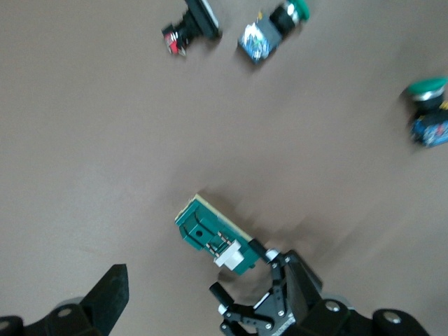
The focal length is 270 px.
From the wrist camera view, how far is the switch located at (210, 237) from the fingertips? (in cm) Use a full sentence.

Distance from the claw tips to the switch located at (210, 237) is estimated at 17.6 centimeters.

